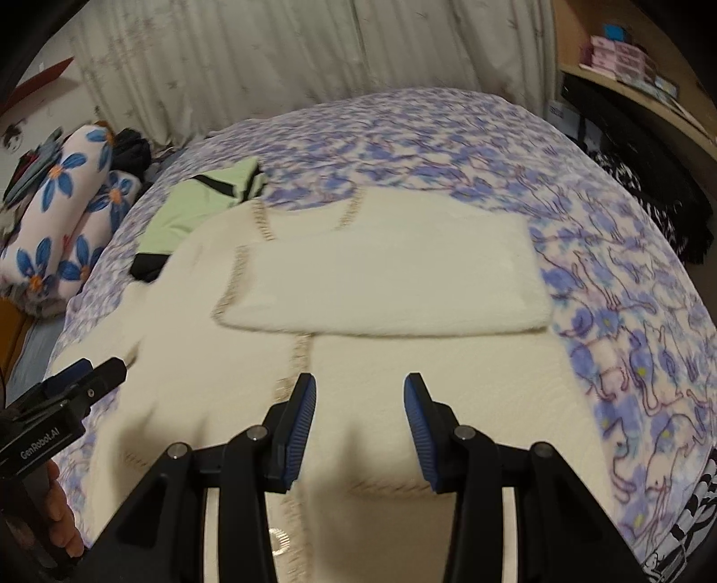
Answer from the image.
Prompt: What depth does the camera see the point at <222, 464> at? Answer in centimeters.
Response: It's 6.0 centimeters away.

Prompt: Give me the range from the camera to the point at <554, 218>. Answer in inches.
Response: Around 13.2 inches.

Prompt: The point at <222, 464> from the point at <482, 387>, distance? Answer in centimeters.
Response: Straight line: 20.5 centimeters.

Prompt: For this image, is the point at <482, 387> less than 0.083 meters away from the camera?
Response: No.

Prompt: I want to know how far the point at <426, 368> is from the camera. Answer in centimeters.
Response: It's about 23.0 centimeters away.

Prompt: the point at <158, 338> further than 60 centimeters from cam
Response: No.

